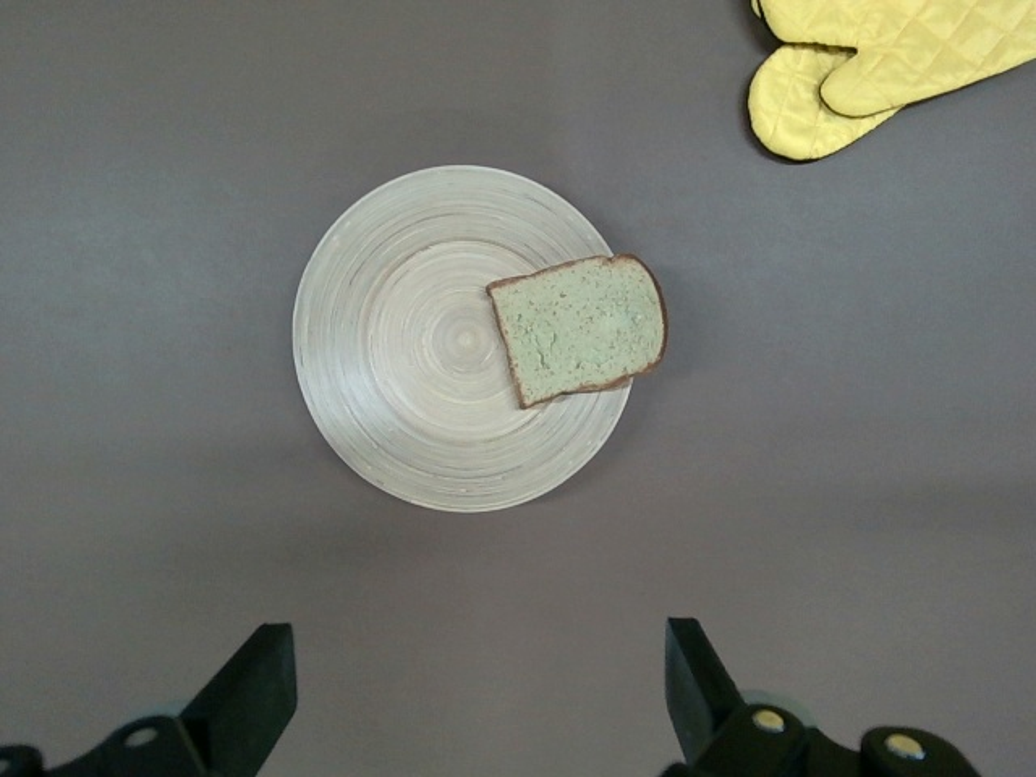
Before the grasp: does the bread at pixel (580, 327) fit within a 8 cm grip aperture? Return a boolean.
False
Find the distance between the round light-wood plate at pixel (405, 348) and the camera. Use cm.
Roughly 58.1 cm.
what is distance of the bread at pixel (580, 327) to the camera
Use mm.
Roughly 533 mm.
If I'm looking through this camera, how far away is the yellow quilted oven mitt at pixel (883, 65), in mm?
Roughly 517 mm.
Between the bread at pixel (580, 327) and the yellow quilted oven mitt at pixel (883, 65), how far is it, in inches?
Roughly 13.1 in.
